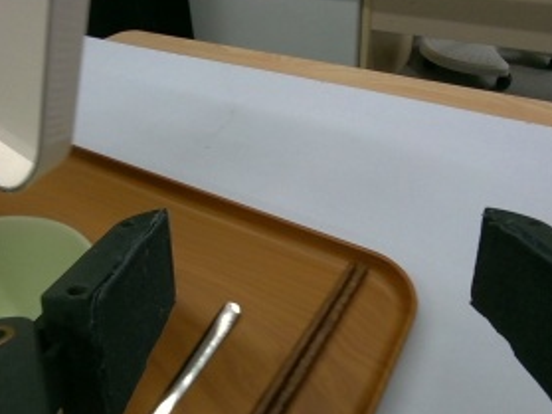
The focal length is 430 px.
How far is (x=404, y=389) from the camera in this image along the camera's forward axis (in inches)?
7.59

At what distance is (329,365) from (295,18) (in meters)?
1.46

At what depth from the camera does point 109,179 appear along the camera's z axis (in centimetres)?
33.1

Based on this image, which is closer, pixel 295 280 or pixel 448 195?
pixel 295 280

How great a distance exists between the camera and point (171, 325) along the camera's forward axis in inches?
8.86

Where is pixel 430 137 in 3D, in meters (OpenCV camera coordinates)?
(0.129, -0.058, 0.354)

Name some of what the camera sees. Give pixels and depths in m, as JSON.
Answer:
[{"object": "chopsticks", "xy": [305, 353], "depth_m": 0.204}]

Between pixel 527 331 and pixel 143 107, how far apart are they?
40.9 cm

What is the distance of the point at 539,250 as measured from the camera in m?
0.08

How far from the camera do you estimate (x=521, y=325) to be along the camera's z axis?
0.08 m

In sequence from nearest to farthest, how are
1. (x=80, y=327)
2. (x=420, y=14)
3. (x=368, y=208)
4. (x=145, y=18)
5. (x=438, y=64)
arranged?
(x=80, y=327) → (x=368, y=208) → (x=420, y=14) → (x=145, y=18) → (x=438, y=64)

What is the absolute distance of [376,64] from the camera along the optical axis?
5.110 feet

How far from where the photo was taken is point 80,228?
28.8 cm

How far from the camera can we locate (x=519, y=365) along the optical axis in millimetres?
198

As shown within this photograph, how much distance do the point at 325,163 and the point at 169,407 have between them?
208 mm

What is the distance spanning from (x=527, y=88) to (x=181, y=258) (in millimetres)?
1821

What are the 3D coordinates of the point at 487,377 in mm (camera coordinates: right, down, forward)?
(98, 79, 194)

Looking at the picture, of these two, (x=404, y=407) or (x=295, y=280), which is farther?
(x=295, y=280)
